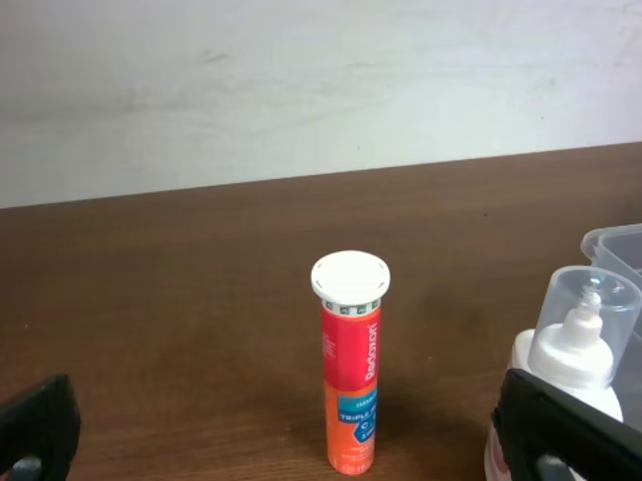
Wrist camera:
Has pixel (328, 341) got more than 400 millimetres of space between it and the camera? no
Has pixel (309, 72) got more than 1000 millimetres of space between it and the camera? no
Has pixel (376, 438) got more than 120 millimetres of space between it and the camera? yes
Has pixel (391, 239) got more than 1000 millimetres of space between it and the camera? no
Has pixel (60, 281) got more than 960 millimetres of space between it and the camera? no
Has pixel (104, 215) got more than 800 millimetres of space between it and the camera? no
